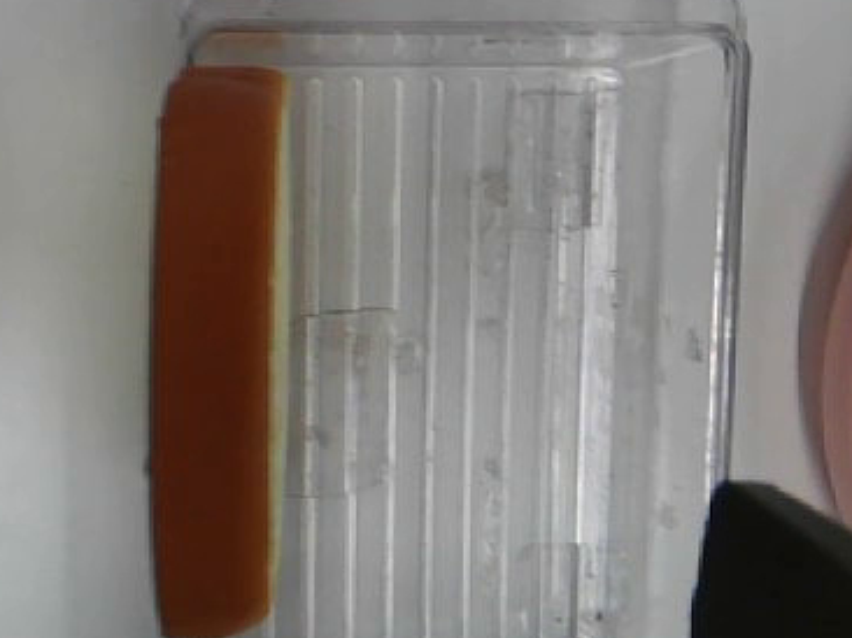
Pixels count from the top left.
<question>Which direction and how far sideways to align the fingertips with the bread slice @ <219, 366>? Roughly is fine.</question>
<answer>5 millimeters to the left.</answer>
<question>How far is the bread slice @ <219, 366> in front of your fingers, counting only the gripper's forward direction? Roughly is fine.</question>
<answer>54 millimeters.</answer>
